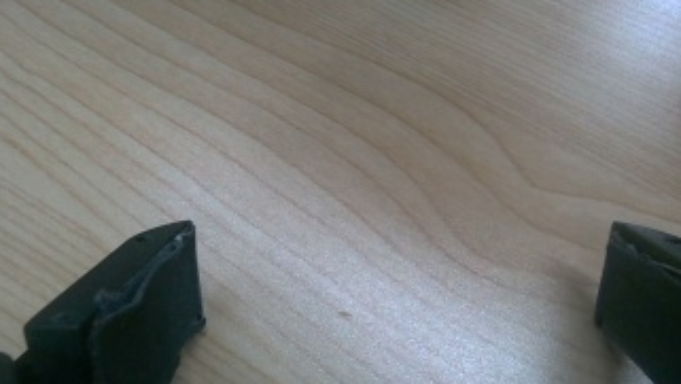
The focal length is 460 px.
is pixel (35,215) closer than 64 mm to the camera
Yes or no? no
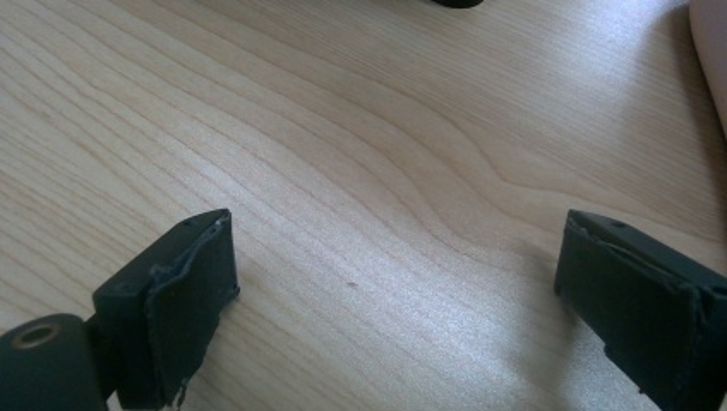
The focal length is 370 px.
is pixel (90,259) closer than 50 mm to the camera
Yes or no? no
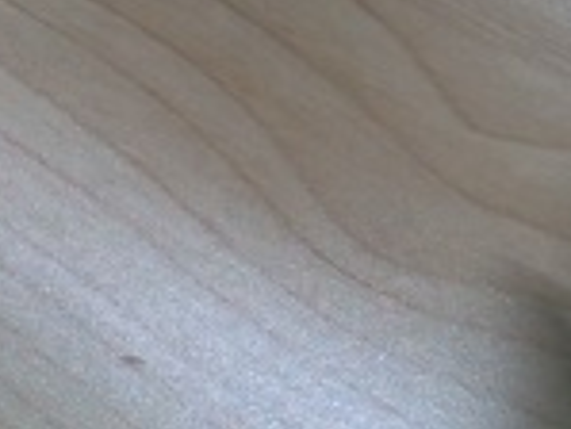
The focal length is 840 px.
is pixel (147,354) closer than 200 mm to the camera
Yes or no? yes
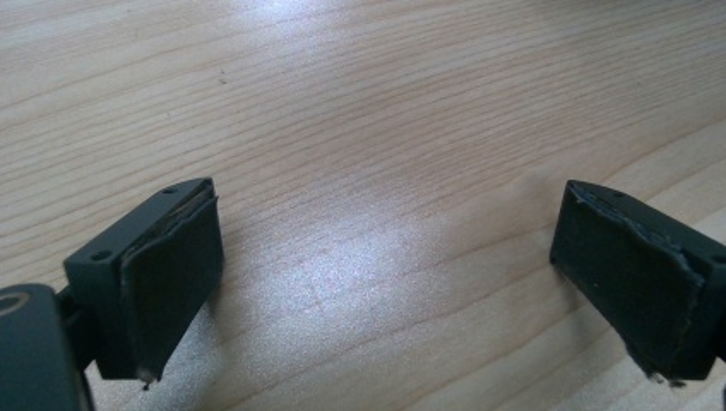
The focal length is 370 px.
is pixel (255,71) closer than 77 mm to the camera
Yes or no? no
